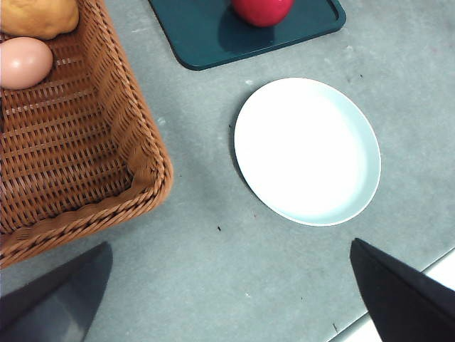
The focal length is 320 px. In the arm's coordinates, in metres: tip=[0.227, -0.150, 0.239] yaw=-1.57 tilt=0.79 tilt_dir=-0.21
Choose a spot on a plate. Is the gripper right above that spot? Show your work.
Plate: pixel (308, 154)
Spot straight below the gripper: (188, 288)
Gap right in the picture ≈ 0.137 m
Gap up in the picture ≈ 0.154 m
Picture right, in the arm's axes = (cos(yaw), sin(yaw)) = (cos(-1.57), sin(-1.57)) = (0.001, -1.000)
Picture up, in the arm's axes = (-sin(yaw), cos(yaw)) = (1.000, 0.001)
Move = gap right · picture right + gap up · picture up = 0.137 · (0.001, -1.000) + 0.154 · (1.000, 0.001) = (0.154, -0.137) m
Target = tip + move = (0.227, -0.150) + (0.154, -0.137) = (0.381, -0.287) m
Distance to move = √(0.154² + (-0.137)²) = 0.206 m
Lined up (within 0.02 m)? 0.206 ≥ 0.02, so no
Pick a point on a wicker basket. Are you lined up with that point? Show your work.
Wicker basket: pixel (86, 164)
Spot straight below the gripper: (188, 288)
Gap right in the picture ≈ -0.110 m
Gap up in the picture ≈ 0.116 m
Picture right, in the arm's axes = (cos(yaw), sin(yaw)) = (cos(-1.57), sin(-1.57)) = (0.001, -1.000)
Picture up, in the arm's axes = (-sin(yaw), cos(yaw)) = (1.000, 0.001)
Move = gap right · picture right + gap up · picture up = -0.110 · (0.001, -1.000) + 0.116 · (1.000, 0.001) = (0.116, 0.110) m
Target = tip + move = (0.227, -0.150) + (0.116, 0.110) = (0.343, -0.040) m
Distance to move = √(0.116² + 0.110²) = 0.160 m
Lined up (within 0.02 m)? 0.160 ≥ 0.02, so no
